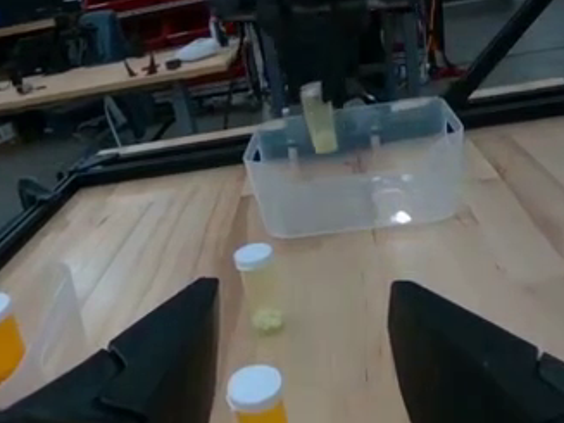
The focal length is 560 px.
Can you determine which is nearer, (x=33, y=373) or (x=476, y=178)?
(x=33, y=373)

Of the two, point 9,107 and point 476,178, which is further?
point 9,107

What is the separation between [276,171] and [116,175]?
35.9 cm

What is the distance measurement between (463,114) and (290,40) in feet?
1.097

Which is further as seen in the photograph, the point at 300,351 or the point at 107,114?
the point at 107,114

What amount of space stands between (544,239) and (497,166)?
0.165m

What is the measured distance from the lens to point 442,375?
0.278 ft

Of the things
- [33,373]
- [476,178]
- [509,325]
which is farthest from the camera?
[476,178]

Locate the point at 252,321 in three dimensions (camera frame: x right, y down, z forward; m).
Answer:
(-0.023, 0.083, 0.420)

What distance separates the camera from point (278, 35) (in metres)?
0.475

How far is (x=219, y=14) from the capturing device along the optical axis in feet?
1.629

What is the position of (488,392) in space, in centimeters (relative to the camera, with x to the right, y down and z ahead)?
(2.6, 2.3, 7.2)

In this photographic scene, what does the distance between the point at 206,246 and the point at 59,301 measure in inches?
8.79

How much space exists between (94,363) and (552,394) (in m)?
0.055

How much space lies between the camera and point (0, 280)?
55.4 centimetres

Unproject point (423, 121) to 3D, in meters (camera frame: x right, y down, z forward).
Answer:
(0.141, -0.090, 0.563)

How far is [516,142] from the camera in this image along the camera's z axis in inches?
25.91

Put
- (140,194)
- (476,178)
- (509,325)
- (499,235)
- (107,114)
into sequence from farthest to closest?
(107,114)
(140,194)
(476,178)
(499,235)
(509,325)

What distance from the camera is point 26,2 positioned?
169.75 inches

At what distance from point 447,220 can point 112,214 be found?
0.387 metres

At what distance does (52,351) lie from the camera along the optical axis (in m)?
0.318

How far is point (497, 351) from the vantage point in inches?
3.01

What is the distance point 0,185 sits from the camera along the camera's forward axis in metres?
3.461
